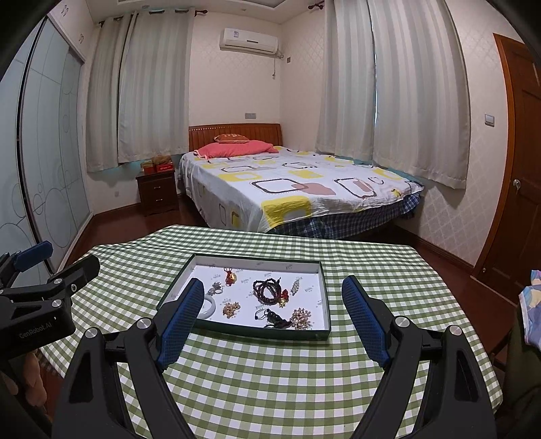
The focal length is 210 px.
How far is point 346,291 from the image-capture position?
0.110 m

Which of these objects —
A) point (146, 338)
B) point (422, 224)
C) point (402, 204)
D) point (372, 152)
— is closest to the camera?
point (146, 338)

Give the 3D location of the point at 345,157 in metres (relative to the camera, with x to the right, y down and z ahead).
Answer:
(0.734, -0.697, 1.948)

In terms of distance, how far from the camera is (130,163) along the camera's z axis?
2.013 m

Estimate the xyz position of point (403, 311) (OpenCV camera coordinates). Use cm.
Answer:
(28.7, 18.9, 36.5)

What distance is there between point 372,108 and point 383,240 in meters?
1.210

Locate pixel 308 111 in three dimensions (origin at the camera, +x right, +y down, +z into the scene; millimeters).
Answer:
(452, -1488, 2375)

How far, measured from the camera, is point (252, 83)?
8.096 ft

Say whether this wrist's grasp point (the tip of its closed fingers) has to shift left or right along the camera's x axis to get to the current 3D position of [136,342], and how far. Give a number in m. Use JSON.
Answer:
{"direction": "left", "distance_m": 0.055}

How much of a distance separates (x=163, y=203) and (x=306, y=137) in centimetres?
196.5

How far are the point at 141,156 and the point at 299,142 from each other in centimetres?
205.1

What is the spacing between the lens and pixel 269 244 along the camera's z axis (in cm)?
66.8

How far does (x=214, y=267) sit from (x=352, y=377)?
0.415m

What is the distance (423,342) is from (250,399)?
0.280 metres

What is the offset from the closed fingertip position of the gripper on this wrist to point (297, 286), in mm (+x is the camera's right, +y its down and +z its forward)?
(53, 103, 332)

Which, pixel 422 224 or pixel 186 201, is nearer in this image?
pixel 422 224

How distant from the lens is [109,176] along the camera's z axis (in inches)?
75.50

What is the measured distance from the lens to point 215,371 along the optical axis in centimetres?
26.5

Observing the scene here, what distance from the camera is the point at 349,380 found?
0.806 ft

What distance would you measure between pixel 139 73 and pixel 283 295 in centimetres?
275.7

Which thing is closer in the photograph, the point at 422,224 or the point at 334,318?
the point at 334,318

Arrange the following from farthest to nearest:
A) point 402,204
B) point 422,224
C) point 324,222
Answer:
point 422,224 → point 402,204 → point 324,222

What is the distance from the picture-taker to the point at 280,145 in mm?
2992

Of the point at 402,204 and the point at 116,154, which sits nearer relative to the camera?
the point at 402,204

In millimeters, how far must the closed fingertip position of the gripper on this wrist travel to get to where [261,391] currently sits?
238

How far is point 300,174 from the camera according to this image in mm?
1241

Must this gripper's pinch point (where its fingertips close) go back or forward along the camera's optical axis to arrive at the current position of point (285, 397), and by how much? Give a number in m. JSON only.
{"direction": "forward", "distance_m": 0.099}
